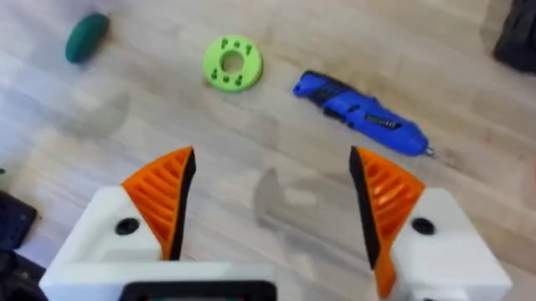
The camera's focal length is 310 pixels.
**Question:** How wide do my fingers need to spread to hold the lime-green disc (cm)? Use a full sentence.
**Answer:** The estimated width of the lime-green disc is 8.9 centimetres.

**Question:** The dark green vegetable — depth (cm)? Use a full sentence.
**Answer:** From where the picture was taken, the dark green vegetable is about 47.2 centimetres away.

